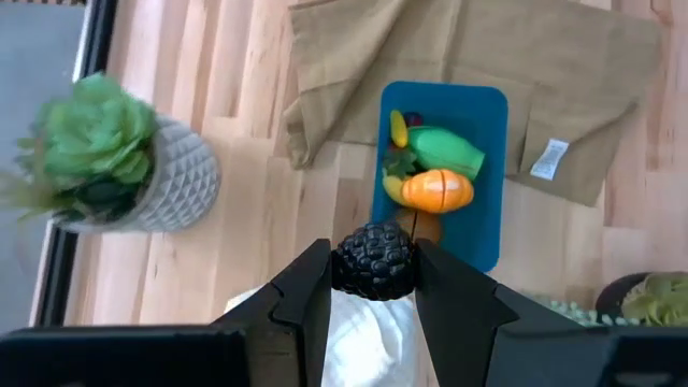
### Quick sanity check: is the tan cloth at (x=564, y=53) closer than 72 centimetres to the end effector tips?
yes

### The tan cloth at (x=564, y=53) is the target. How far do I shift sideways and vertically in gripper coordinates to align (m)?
Move 0.249 metres to the right and 0.076 metres up.

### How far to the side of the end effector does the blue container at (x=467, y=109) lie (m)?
About 0.120 metres to the right, I think.

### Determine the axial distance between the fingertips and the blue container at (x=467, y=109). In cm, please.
29.2 centimetres ahead.

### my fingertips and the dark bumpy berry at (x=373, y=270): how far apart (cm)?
1.0 centimetres in a straight line.

